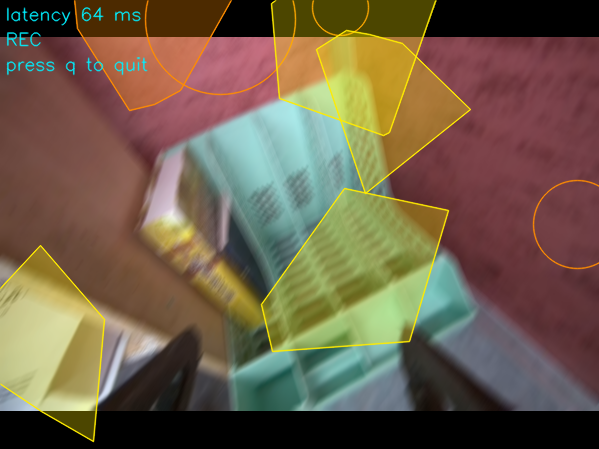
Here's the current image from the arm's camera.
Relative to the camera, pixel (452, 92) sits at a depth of twenty-five centimetres.
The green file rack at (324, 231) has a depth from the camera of forty-nine centimetres.
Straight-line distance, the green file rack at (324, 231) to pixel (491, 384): thirty-three centimetres.
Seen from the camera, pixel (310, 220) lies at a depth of fifty-two centimetres.
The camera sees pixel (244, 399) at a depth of twenty-seven centimetres.
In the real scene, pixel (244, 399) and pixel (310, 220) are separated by thirty-five centimetres, point to point.
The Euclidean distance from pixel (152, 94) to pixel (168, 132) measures six centimetres.
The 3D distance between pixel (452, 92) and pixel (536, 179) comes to twelve centimetres.
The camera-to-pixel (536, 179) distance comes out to twenty-one centimetres.
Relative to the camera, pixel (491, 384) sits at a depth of twenty-six centimetres.
